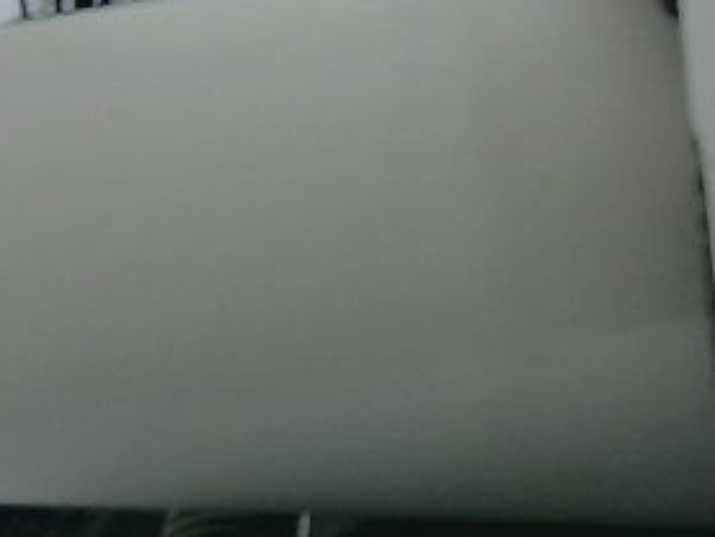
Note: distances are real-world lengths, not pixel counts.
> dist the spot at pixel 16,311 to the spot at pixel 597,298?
53 mm
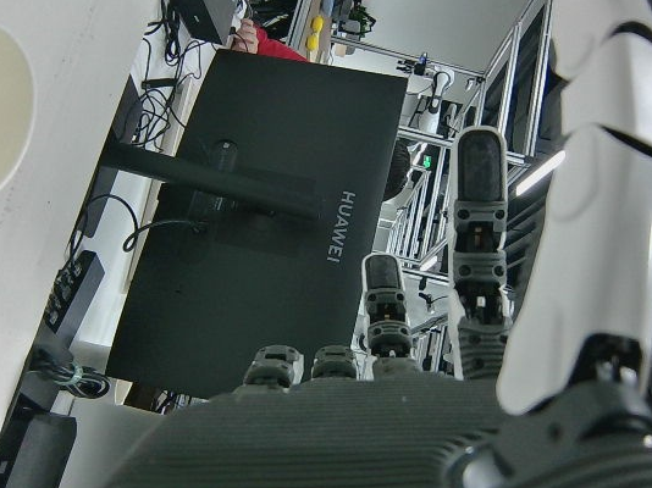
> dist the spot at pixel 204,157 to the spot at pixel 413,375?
767 mm
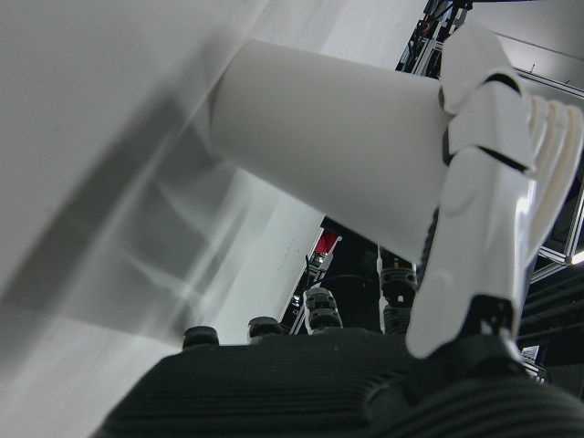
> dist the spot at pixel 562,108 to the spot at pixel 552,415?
78 mm
